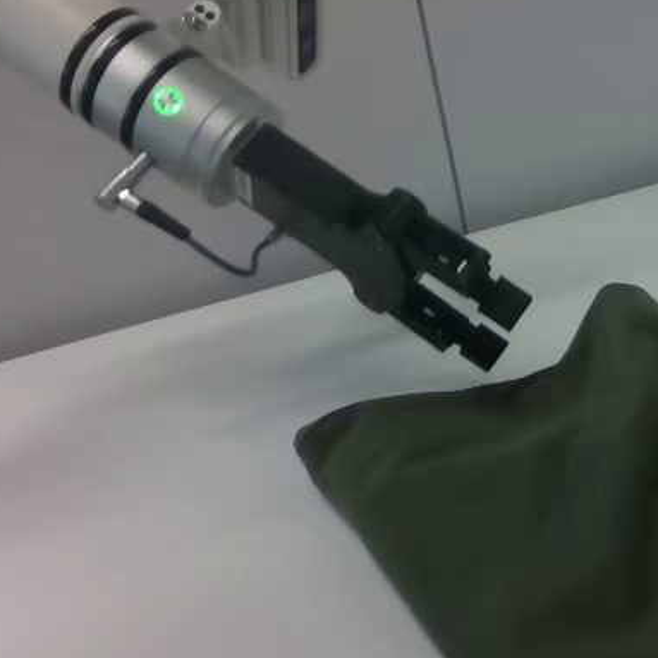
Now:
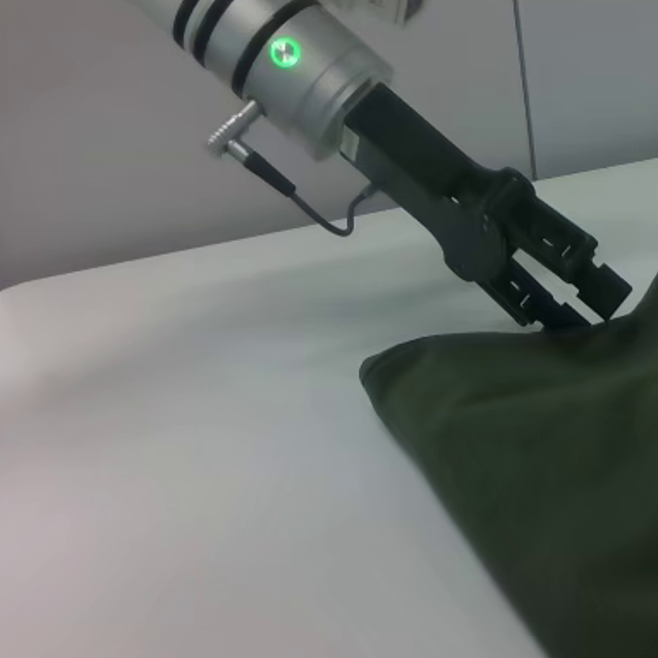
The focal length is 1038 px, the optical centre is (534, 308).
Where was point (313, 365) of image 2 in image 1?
[246, 437]
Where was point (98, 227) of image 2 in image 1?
[25, 311]
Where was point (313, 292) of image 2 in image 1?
[245, 362]
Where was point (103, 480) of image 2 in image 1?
[35, 572]
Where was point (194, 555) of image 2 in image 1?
[129, 643]
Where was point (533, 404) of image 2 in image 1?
[464, 461]
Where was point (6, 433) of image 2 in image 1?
out of view
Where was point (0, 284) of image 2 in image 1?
out of view
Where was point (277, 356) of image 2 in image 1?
[209, 430]
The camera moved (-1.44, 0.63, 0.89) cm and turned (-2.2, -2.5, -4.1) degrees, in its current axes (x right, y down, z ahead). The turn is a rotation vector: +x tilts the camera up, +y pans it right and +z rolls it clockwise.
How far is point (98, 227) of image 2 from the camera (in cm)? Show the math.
Match in image 1: (25, 311)
Lens distortion: too large to triangulate
Depth: about 72.8 cm
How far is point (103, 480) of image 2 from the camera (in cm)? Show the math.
Match in image 1: (35, 572)
Lens distortion: too large to triangulate
Depth: about 45.2 cm
